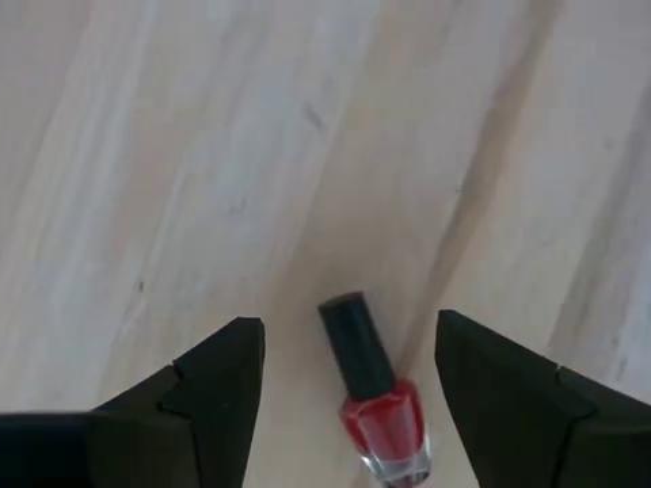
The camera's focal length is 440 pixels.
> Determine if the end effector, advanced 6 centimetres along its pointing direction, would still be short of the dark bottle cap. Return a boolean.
False
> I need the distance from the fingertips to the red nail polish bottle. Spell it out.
Five centimetres.
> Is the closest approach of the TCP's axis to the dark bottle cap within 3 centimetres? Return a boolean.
True
